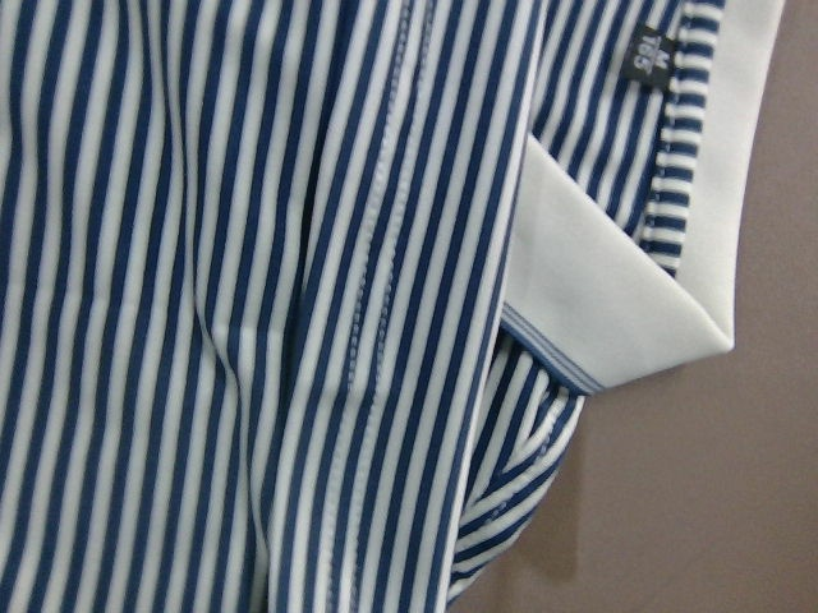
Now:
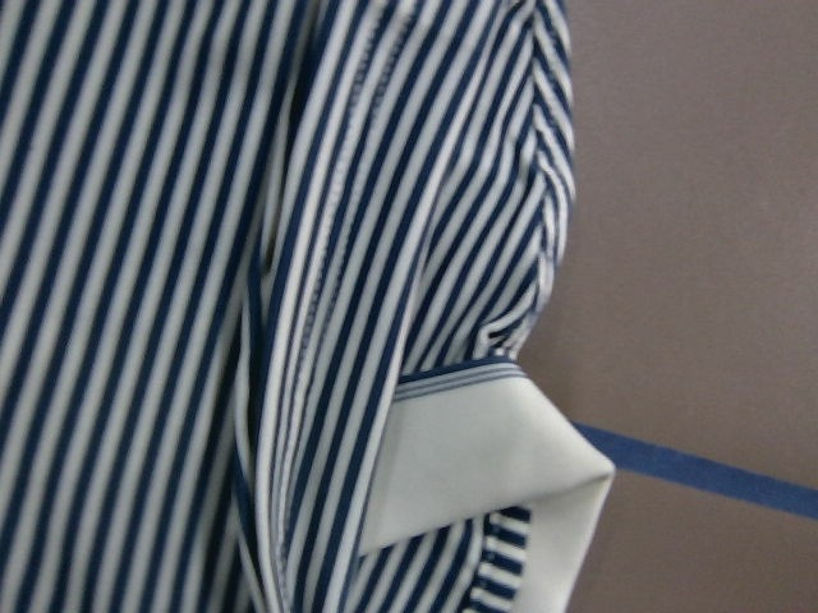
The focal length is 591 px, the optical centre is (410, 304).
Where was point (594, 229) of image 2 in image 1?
out of view
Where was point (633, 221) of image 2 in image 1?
out of view
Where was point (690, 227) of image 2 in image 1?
out of view
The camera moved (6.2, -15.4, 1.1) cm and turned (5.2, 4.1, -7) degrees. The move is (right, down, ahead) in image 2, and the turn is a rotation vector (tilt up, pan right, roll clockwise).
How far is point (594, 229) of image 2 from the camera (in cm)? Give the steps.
Same point in image 1: out of view, so can't triangulate
Estimated depth ~ 17.7 cm
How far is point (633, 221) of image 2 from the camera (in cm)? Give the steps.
Same point in image 1: out of view, so can't triangulate
Estimated depth ~ 18.1 cm
